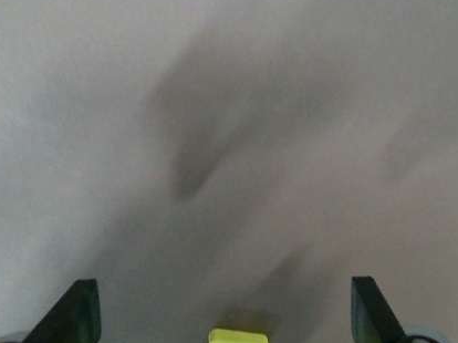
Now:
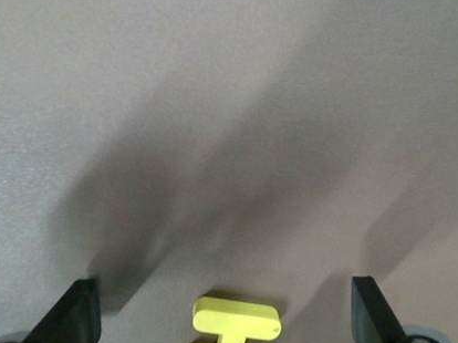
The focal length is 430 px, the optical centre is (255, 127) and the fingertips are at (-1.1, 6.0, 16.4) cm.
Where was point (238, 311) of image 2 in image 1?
[240, 339]
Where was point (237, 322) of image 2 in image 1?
out of view
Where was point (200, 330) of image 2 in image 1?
out of view
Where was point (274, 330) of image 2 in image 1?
out of view
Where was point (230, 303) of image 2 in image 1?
[234, 333]
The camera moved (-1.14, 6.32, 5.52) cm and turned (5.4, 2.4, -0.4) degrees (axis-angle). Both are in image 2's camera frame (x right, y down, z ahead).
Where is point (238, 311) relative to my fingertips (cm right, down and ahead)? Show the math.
Match in image 1: (240, 339)
Lens distortion: small
Corrected for the turn = (240, 339) rotated by (-5.4, -2.4, 0.4) degrees = (219, 392)
Parallax in y = 392 - 311 = 81 px
Pixels from centre = 392 - 127 = 265 px
Depth = (focal length * move down - pixels from centre * move ahead) / parallax = (430 * 6.32 - 265 * 5.52) / 81 = (2717.6 - 1462.8) / 81 = 1254.8 / 81 = 15.5 cm
Right of the camera = (x - centre x) * depth / focal length = (238 - 255) * 15.5 / 430 = -0.6 cm
Down from the camera = (y - centre y) * depth / focal length = (311 - 127) * 15.5 / 430 = 6.6 cm
Offset = (right, down, depth) - fingertips = (-0.6, 6.6, 15.5) - (-1.1, 6.0, 16.4) = (0.5, 0.6, -0.9) cm
Between the fingers? yes
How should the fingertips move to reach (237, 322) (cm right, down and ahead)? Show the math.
Match in image 1: out of view, so can't triangulate
Depth ~ 14.8 cm
Right of the camera = (x - centre x) * depth / focal length = (237 - 255) * 14.8 / 430 = -0.6 cm
Down from the camera = (y - centre y) * depth / focal length = (322 - 127) * 14.8 / 430 = 6.7 cm
Offset = (right, down, depth) - fingertips = (-0.6, 6.7, 14.8) - (-1.1, 6.0, 16.4) = (0.5, 0.7, -1.6) cm
Between the fingers? yes
